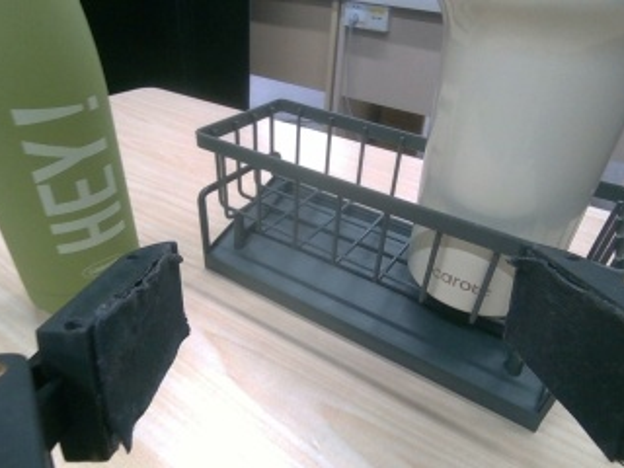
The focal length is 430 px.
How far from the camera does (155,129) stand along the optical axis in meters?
0.527

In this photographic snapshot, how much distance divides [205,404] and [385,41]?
61.61 inches

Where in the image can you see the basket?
[305,225]

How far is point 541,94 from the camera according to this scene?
15.8cm

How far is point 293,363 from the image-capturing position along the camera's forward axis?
24.6cm

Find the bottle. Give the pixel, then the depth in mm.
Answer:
(41, 147), 196 mm

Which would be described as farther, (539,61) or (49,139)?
(49,139)

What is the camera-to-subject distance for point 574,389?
76mm

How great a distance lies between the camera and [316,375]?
0.241m

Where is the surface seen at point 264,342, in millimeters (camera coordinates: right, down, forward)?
(-29, 66, 258)

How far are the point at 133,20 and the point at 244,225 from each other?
3.545 ft

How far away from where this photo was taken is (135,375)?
0.073 m

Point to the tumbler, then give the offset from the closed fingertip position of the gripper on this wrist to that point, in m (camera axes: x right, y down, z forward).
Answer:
(527, 117), offset (0.076, -0.051, 0.051)

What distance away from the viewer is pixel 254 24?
180.4cm

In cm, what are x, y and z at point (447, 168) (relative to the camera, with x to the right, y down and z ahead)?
(6.2, -3.0, 19.5)

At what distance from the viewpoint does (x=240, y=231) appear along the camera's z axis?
30.2 centimetres

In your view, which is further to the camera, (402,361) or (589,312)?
(402,361)

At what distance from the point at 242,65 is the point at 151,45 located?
0.329 m

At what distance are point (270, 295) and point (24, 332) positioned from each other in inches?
5.93

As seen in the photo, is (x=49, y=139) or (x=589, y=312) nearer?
(x=589, y=312)
